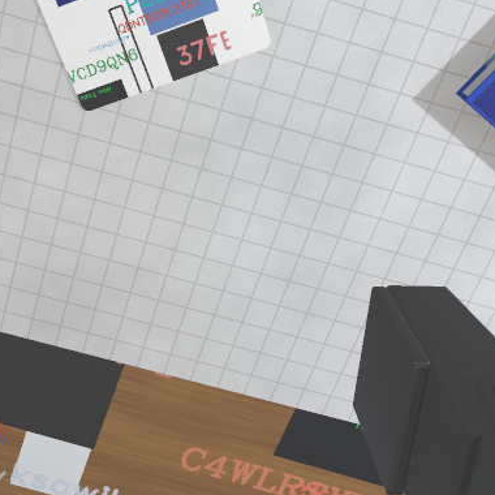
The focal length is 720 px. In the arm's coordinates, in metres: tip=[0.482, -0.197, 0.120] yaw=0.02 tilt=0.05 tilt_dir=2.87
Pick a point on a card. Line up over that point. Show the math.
Card: at (156, 16)
Where the gripper would land: (150, 48)
Offset right in the picture: about 0.003 m
Offset up in the picture: about 0.013 m
Picture right, in the arm's axes = (cos(yaw), sin(yaw)) = (cos(0.02), sin(0.02)) = (1.000, 0.020)
Picture up, in the arm's axes = (-sin(yaw), cos(yaw)) = (-0.020, 1.000)
Move = offset right * picture right + offset up * picture up = 0.003 * (1.000, 0.020) + 0.013 * (-0.020, 1.000) = (0.003, 0.013) m
New position = tip + move = (0.482, -0.197) + (0.003, 0.013) = (0.485, -0.184) m
Distance to move = sqrt(0.003^2 + 0.013^2) = 0.013 m
Lined up to begin with (within 0.02 m)? 0.013 < 0.02, so yes
